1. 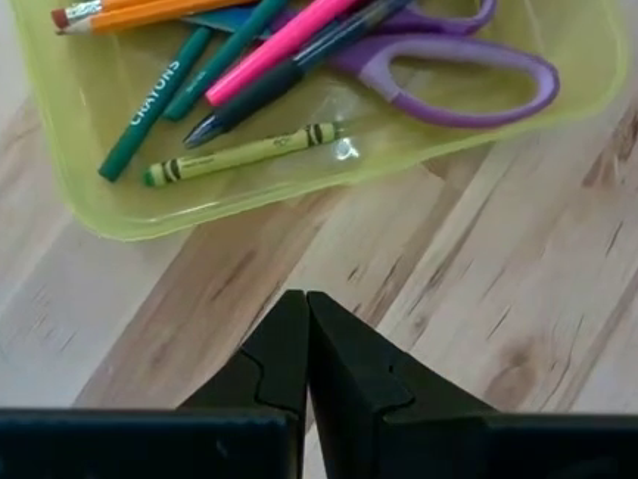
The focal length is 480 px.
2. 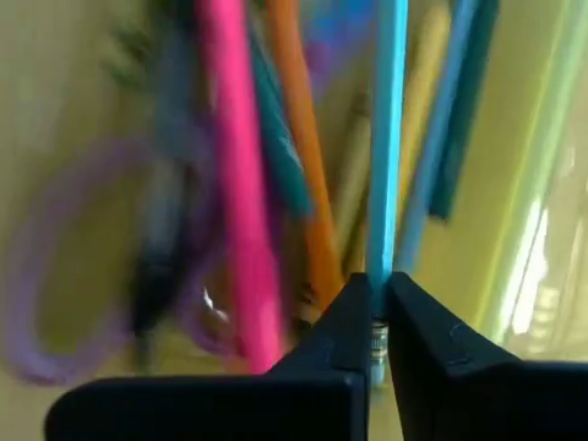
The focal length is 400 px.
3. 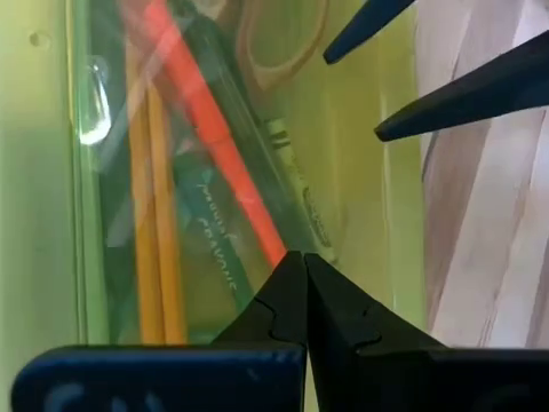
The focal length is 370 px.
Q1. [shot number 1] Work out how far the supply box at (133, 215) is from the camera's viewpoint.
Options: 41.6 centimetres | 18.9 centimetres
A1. 18.9 centimetres

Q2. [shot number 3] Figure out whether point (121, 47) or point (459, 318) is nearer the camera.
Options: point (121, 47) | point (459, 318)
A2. point (121, 47)

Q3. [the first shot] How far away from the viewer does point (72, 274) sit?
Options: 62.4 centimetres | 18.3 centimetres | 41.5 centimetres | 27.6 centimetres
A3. 18.3 centimetres

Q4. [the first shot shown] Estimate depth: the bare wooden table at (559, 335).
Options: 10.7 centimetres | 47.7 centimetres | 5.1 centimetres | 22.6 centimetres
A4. 22.6 centimetres

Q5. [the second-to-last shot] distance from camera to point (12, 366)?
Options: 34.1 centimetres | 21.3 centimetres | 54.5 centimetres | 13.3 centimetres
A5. 13.3 centimetres

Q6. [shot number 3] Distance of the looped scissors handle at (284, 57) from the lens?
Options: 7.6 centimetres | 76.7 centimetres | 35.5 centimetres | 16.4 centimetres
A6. 16.4 centimetres

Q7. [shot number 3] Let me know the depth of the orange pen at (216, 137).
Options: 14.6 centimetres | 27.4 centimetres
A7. 14.6 centimetres

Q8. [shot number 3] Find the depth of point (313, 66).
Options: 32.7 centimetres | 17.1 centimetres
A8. 17.1 centimetres

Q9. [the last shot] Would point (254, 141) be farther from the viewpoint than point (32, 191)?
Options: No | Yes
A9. Yes

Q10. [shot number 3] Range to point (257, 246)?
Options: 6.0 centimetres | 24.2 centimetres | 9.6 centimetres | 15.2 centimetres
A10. 15.2 centimetres

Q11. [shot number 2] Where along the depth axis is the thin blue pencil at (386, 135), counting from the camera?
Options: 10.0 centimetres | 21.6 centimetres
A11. 10.0 centimetres

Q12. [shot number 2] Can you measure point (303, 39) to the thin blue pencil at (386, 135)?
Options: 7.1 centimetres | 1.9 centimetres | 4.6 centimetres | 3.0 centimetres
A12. 4.6 centimetres

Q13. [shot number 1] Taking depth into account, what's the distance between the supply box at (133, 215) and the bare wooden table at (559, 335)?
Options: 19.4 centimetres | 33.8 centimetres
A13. 19.4 centimetres

